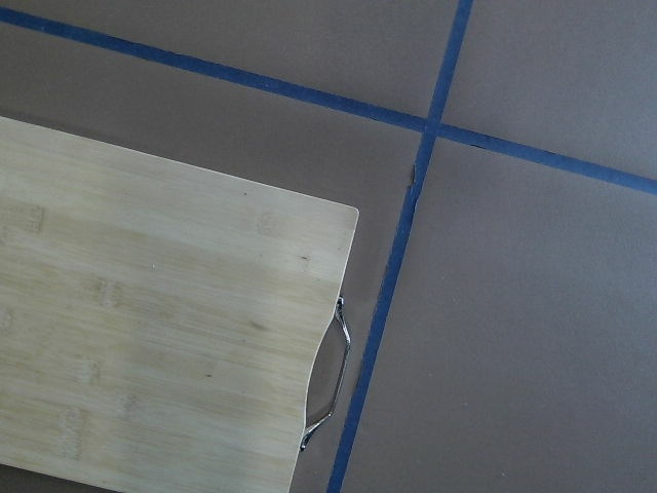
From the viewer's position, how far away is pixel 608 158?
356mm

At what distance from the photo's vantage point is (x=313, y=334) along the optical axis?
344 mm

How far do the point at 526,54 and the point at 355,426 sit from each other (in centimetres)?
30.5

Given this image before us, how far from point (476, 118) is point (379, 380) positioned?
0.21 m

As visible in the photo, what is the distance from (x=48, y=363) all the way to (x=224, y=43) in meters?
0.26

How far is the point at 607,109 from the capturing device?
13.94 inches

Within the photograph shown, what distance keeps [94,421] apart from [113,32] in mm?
282

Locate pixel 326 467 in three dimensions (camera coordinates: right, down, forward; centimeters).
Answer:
(-0.2, 16.9, 36.0)

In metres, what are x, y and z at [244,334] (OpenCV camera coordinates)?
(-0.061, 0.064, 0.342)

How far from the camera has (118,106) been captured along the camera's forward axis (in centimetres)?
34.4

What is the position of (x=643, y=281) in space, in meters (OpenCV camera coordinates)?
(0.239, 0.028, 0.361)

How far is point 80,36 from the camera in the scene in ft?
1.12

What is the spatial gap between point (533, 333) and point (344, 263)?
0.507 ft

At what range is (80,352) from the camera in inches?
13.36

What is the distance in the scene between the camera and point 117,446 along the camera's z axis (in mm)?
343

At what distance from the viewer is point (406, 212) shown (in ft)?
1.16

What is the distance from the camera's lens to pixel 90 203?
0.34 meters

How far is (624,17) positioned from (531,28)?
0.07m
